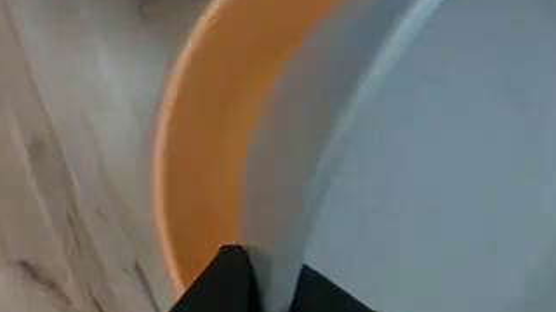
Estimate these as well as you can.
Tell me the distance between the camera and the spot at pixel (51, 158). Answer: About 9 in.
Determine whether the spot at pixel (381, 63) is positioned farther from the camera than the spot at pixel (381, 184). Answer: No.
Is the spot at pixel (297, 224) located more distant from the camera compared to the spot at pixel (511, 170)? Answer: No.
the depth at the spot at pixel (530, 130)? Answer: About 6 in.
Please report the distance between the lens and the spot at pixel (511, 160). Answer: About 6 in.
